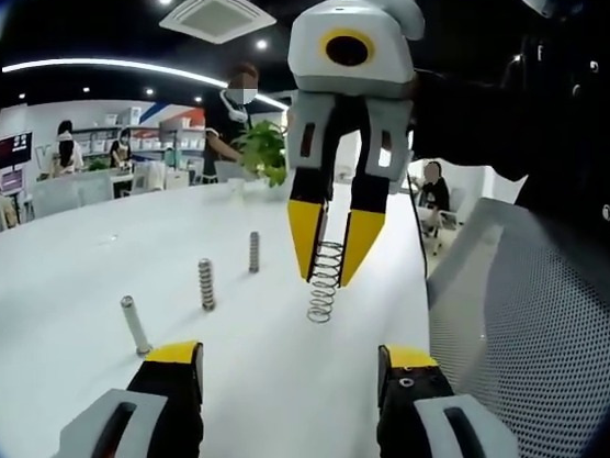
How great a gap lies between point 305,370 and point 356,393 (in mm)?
46

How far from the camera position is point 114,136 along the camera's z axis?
306.8 cm

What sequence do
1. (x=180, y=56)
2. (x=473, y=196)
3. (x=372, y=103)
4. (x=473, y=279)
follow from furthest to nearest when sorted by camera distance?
(x=473, y=196) > (x=180, y=56) > (x=473, y=279) > (x=372, y=103)

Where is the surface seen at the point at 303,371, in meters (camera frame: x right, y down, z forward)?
(-0.001, 0.117, 0.165)

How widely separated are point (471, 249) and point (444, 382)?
11.20 inches

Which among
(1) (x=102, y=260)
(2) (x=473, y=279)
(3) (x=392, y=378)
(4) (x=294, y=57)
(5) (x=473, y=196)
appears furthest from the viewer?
(5) (x=473, y=196)

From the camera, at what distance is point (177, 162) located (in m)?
3.747

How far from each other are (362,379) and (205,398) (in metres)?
0.124

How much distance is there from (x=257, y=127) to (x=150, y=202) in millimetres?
517

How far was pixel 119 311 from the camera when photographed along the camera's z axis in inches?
7.38

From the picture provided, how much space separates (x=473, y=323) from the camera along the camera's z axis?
0.634 feet

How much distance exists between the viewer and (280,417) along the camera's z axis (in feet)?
0.392

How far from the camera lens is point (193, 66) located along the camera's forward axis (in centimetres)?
309.0

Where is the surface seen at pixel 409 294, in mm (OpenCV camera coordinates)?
(149, 92, 297)

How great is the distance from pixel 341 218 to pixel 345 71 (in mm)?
605

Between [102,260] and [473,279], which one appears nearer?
[473,279]

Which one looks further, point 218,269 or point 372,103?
point 218,269

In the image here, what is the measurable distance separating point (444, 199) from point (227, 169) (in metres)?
3.038

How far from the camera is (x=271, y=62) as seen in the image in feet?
11.001

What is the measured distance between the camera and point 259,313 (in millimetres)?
236

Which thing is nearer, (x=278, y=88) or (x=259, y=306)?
(x=259, y=306)

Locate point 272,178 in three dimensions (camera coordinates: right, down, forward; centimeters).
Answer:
(-12.2, -19.2, 86.6)

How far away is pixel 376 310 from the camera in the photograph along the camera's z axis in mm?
259
